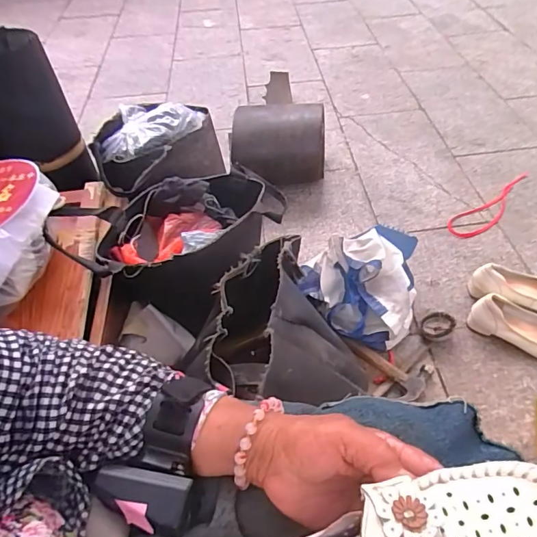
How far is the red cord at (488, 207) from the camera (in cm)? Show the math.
Edges: (446, 226), (527, 176)
True span ≈ 24.3 cm
Apparent span = sqrt((527 - 446)^2 + (226 - 176)^2) = 95 px
Focal length ≈ 440 px
Depth = focal length * true span / apparent span = 440 * 24.3 / 95 = 112.5 cm
